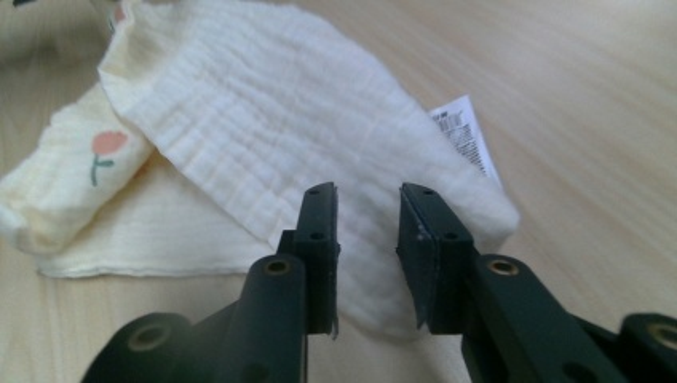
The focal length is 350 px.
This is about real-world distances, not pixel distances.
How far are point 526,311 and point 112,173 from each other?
16.7cm

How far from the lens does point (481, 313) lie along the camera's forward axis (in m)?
0.065

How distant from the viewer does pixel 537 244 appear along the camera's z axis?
0.420 ft

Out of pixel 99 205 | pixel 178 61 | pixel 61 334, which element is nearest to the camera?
pixel 61 334

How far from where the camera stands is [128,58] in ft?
0.586

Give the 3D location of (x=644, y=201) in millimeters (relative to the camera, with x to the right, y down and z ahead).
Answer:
(117, 4, 132)

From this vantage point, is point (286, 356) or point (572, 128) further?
point (572, 128)

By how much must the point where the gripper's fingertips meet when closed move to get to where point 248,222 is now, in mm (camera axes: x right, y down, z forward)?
(-44, 6, 23)

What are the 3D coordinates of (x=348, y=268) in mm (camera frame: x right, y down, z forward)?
(3, 24, 106)

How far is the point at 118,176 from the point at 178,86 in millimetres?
53

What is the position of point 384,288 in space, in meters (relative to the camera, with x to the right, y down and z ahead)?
(0.014, 0.029, 0.102)

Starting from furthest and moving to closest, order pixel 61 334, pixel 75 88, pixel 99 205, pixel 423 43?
pixel 75 88 → pixel 423 43 → pixel 99 205 → pixel 61 334

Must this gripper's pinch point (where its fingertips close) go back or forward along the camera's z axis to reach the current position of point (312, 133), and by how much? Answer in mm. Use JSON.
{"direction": "forward", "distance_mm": 22}

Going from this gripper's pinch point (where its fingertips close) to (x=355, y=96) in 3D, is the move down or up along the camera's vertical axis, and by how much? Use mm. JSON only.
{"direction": "up", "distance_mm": 41}

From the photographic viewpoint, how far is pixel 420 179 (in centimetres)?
10.2

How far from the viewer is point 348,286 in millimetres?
105

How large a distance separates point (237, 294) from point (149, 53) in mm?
138

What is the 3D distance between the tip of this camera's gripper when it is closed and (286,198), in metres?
0.034

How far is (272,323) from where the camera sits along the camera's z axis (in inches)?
2.15

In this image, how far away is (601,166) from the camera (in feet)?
0.471

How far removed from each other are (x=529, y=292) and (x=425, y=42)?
0.602ft

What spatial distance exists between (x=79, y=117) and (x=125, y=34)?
50 millimetres

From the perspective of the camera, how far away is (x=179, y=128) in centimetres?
16.3

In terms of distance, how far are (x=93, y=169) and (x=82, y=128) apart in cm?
2.7

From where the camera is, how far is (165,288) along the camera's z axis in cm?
13.8

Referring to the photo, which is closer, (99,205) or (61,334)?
(61,334)

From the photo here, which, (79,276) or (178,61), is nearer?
(79,276)
